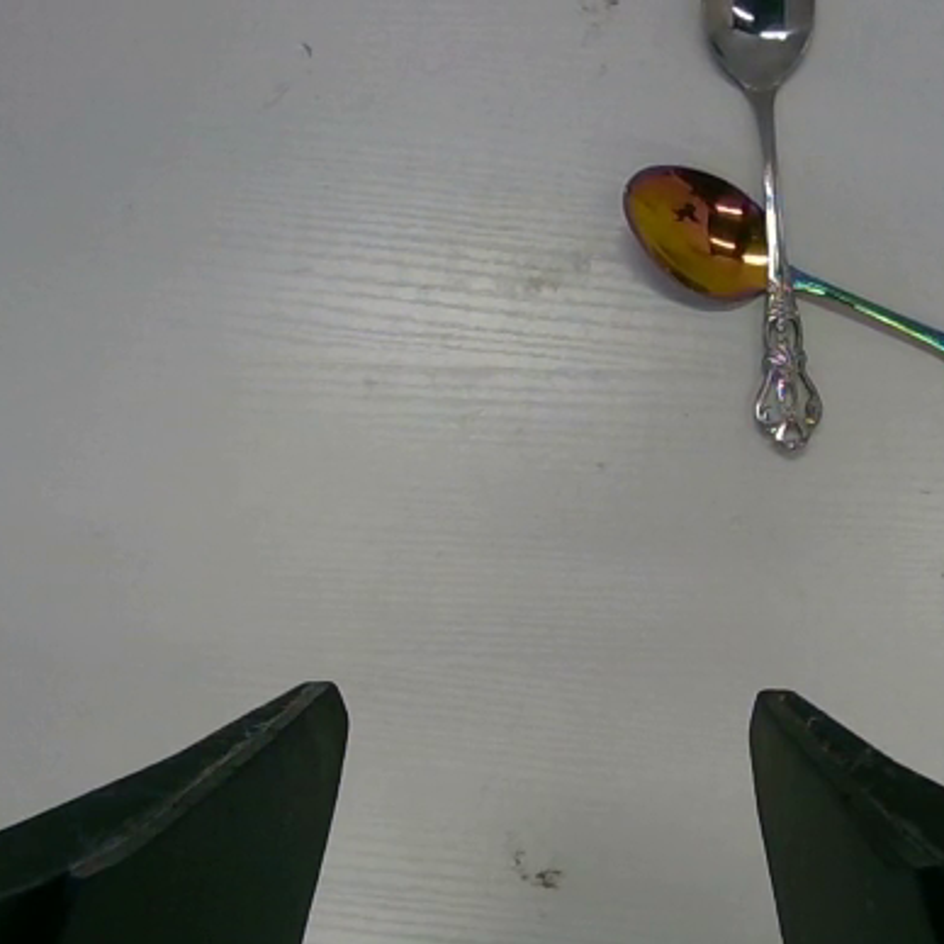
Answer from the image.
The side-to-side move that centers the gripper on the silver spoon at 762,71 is 6 cm right.
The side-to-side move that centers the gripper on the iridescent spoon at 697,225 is 4 cm right.
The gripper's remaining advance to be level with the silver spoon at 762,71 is 22 cm.
